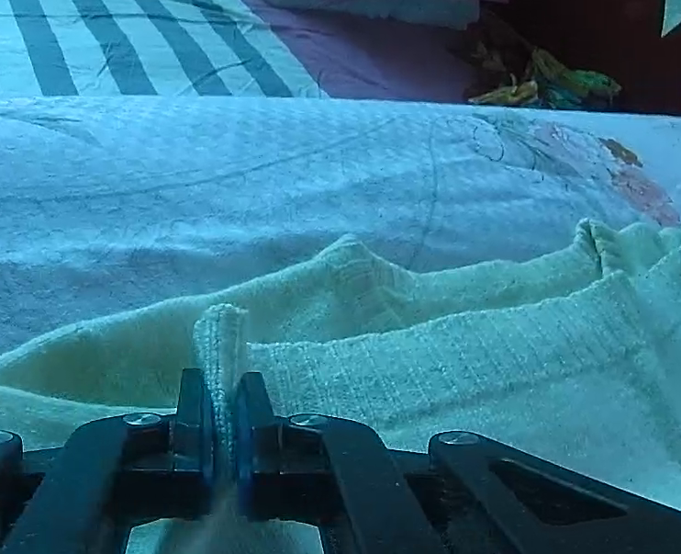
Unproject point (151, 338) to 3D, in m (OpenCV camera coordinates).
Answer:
(-0.045, 0.015, 0.163)

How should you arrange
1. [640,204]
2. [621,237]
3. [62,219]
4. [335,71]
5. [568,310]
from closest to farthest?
[62,219], [568,310], [621,237], [640,204], [335,71]

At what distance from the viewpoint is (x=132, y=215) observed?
0.719ft

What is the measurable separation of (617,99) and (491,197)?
1.216 metres

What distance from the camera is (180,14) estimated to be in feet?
3.338

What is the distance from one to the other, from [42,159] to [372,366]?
13.3cm

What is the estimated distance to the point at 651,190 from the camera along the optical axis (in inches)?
16.63

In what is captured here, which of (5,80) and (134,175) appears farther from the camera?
(5,80)

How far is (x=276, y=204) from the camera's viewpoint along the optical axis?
252 mm

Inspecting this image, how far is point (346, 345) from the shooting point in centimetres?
19.0

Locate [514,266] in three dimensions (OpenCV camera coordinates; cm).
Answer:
(6.7, -0.3, 26.0)

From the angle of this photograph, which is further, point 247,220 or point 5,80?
point 5,80

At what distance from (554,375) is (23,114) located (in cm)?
21.0

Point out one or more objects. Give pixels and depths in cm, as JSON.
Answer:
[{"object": "pale yellow knitted sweater", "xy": [496, 369], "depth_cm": 20.4}]

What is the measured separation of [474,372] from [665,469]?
3.13 inches

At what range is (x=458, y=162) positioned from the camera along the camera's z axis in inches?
13.13

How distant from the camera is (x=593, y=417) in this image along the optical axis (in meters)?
0.208

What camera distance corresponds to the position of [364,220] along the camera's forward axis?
10.41 inches
